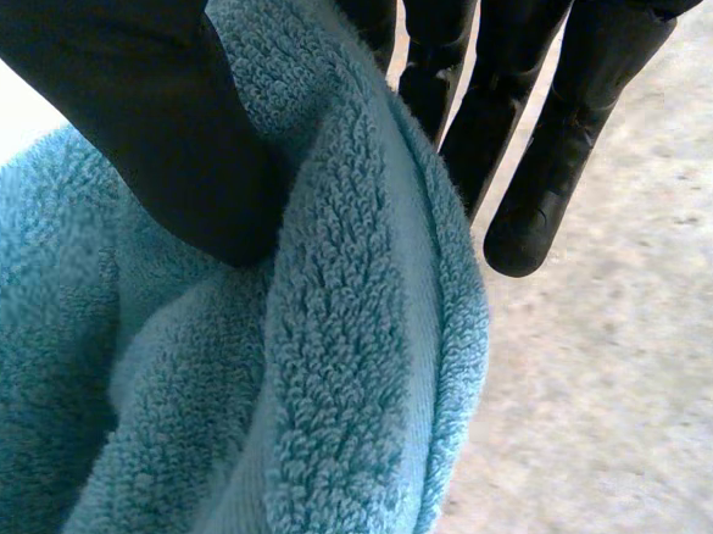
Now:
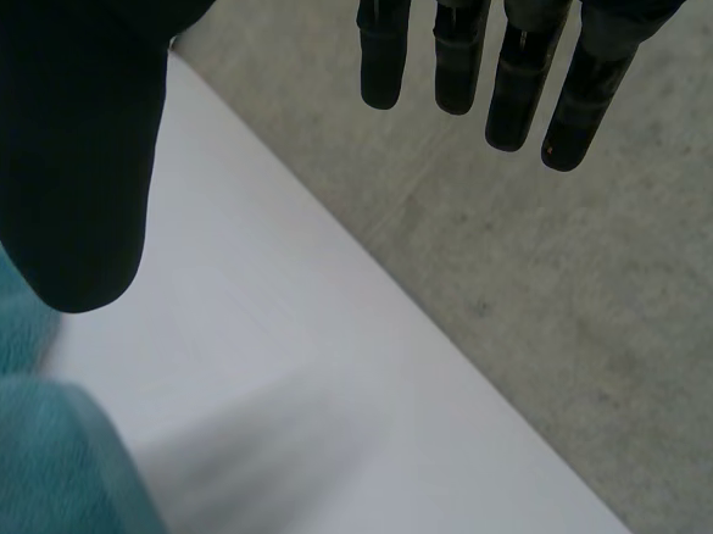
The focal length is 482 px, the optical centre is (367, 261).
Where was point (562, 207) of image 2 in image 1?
[527, 401]
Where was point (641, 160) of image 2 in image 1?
[600, 358]
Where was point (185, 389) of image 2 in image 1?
out of view
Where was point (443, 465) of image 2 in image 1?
out of view
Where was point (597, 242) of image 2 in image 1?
[564, 438]
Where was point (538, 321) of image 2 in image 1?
[509, 523]
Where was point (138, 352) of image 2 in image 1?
out of view
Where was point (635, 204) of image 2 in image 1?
[598, 401]
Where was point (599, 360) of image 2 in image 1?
out of view
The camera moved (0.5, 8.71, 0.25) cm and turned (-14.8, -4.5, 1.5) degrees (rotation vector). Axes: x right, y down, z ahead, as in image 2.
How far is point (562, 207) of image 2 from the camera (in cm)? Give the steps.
Match in image 1: (527, 401)
Lens distortion: small
With the camera's turn undone = (527, 401) rotated by (14.8, 4.5, -1.5) degrees = (565, 270)
Shift in y = 270 - 207 = 63 px
Pixels from centre = 270 - 261 = 9 px
Depth = (focal length * move down - pixels from centre * move ahead) / shift = (482 * 8.71 - 9 * 0.25) / 63 = (4198.22 - 2.25) / 63 = 4195.97 / 63 = 66.6 cm
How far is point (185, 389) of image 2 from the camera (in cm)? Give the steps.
Match in image 1: out of view, so can't triangulate
Depth ~ 38.1 cm
